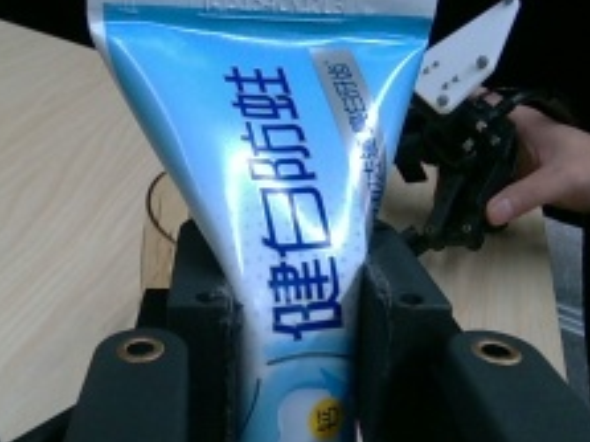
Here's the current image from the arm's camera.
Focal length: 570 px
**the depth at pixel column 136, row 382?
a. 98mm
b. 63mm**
b

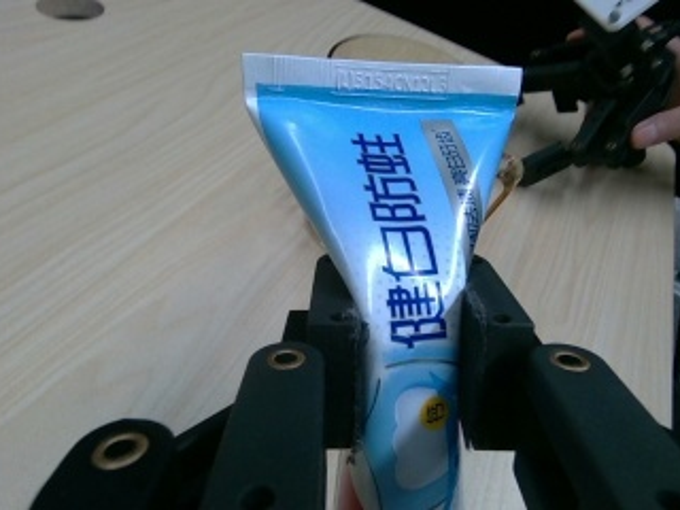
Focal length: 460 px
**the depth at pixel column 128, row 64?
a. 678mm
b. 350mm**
b

